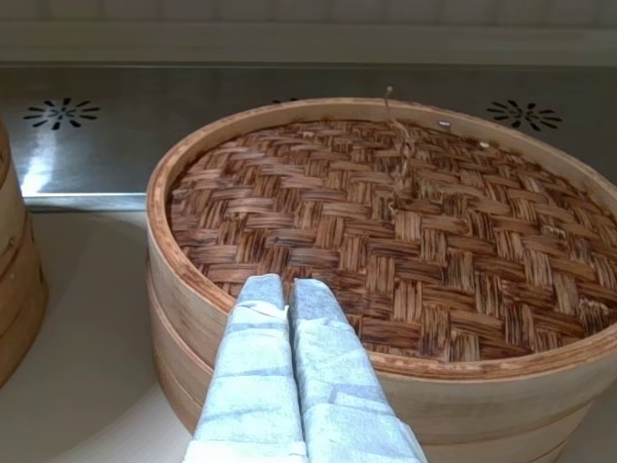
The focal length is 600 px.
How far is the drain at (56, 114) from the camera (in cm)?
60.0
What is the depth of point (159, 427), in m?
0.349
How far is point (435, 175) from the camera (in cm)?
34.4
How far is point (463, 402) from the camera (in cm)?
24.0
